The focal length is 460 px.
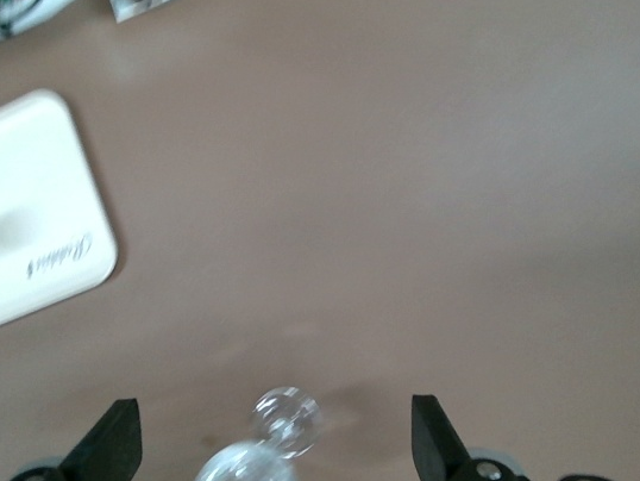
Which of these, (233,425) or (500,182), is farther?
(233,425)

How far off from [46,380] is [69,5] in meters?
0.422

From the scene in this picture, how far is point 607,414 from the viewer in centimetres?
43.3

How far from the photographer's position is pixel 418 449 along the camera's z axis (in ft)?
0.465

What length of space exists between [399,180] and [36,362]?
45.1 cm

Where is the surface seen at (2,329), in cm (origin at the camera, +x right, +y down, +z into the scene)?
(-36.6, 10.2, 51.7)

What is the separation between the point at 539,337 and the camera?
17.33 inches

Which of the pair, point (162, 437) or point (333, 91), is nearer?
point (333, 91)

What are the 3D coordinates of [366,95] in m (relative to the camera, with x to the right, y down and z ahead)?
(0.046, -0.144, 0.457)

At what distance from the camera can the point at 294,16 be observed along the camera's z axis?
0.465 metres

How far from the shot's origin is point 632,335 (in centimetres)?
42.9

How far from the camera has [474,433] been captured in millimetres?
450

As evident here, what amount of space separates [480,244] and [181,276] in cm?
30.6

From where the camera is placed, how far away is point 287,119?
46.9cm

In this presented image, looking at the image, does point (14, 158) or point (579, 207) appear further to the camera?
point (14, 158)

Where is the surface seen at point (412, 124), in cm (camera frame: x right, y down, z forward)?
(9.0, -11.4, 45.2)

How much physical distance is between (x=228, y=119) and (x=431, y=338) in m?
0.302

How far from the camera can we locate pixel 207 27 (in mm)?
478

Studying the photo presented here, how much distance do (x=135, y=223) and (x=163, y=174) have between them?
0.062 m

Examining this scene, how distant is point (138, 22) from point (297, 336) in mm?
377

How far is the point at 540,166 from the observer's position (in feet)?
1.435
